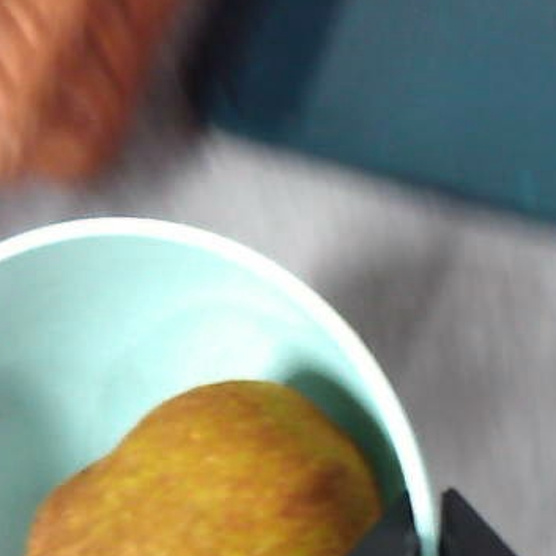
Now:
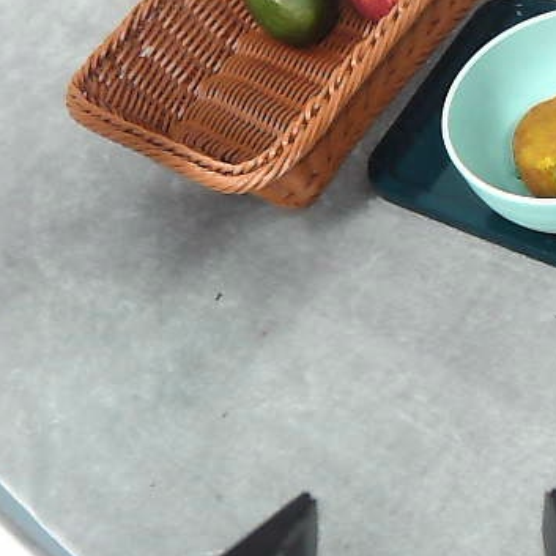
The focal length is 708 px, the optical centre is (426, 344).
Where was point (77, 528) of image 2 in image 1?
out of view
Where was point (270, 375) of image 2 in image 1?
hidden
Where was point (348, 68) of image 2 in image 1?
out of view
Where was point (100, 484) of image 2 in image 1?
out of view
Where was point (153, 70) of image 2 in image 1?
out of view
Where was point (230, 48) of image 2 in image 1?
out of view
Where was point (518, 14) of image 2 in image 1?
out of view
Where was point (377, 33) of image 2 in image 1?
out of view
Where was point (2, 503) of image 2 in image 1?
out of view
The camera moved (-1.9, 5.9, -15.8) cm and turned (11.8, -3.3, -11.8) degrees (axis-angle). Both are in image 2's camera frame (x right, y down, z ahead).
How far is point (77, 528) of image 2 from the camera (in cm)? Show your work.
Match in image 1: out of view, so can't triangulate
Estimated depth: about 36.7 cm
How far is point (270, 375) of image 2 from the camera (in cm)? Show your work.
Match in image 1: hidden, so can't triangulate
Estimated depth: about 37.7 cm
